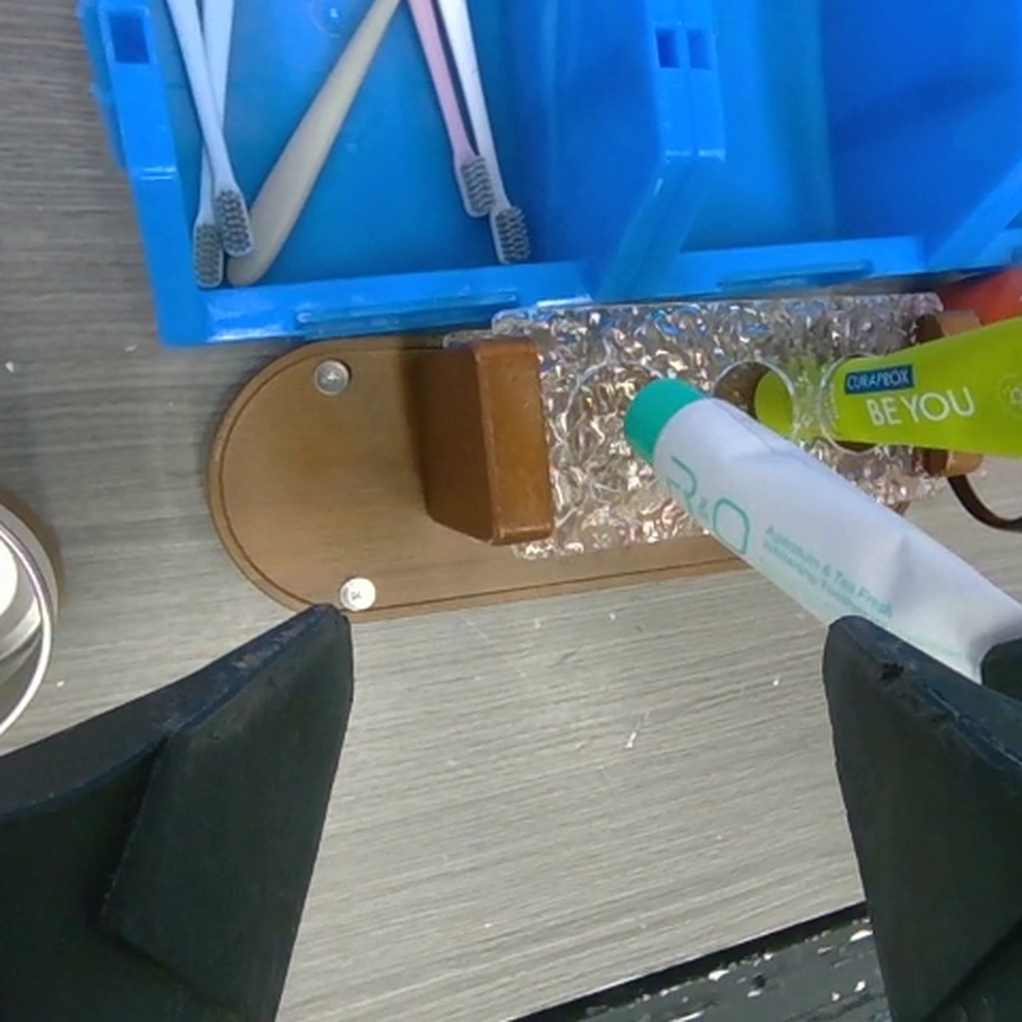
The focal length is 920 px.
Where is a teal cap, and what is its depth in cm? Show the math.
Position in the image: (665, 394)
Edge pixels: (631, 441), (682, 382)
Size in the image = sqrt((682 - 631)^2 + (441 - 382)^2) = 78 px
True size ≈ 2.3 cm
Depth = focal length * true size / size in the image = 920 * 2.3 / 78 = 27.1 cm
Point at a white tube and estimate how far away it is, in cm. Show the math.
Position in the image: (829, 544)
Edge pixels: (788, 595), (858, 490)
Size in the image = sqrt((858 - 788)^2 + (595 - 490)^2) = 126 px
True size ≈ 3.1 cm
Depth = focal length * true size / size in the image = 920 * 3.1 / 126 = 22.6 cm
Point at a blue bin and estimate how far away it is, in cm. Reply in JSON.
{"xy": [761, 143], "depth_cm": 40.5}
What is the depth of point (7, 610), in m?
0.302
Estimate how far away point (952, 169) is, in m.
0.359
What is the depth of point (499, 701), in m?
0.383
